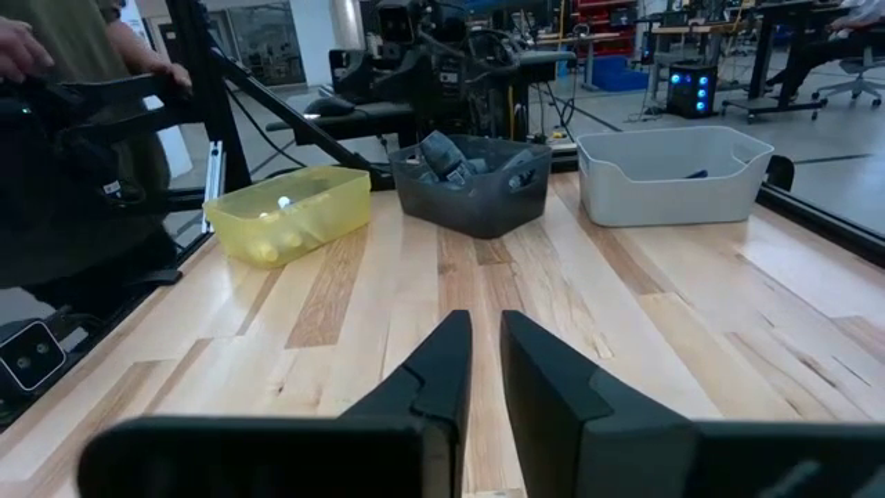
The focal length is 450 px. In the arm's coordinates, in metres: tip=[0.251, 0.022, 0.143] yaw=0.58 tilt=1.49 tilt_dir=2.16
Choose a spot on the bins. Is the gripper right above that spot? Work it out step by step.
Bins: at (472, 202)
Spot straight below the gripper: below the picture
Gap right in the picture ≈ 0.013 m
Gap up in the picture ≈ 0.401 m
Picture right, in the arm's axes = (cos(yaw), sin(yaw)) = (cos(0.58), sin(0.58)) = (0.836, 0.548)
Picture up, in the arm's axes = (-sin(yaw), cos(yaw)) = (-0.548, 0.836)
Move = gap right × picture right + gap up × picture up = 0.013 × (0.836, 0.548) + 0.401 × (-0.548, 0.836) = (-0.209, 0.342) m
New position = tip + move = (0.251, 0.022) + (-0.209, 0.342) = (0.042, 0.364) m
Length of the move = √((-0.209)² + 0.342²) = 0.401 m
Lined up (within 0.02 m)? 0.401 ≥ 0.02, so no
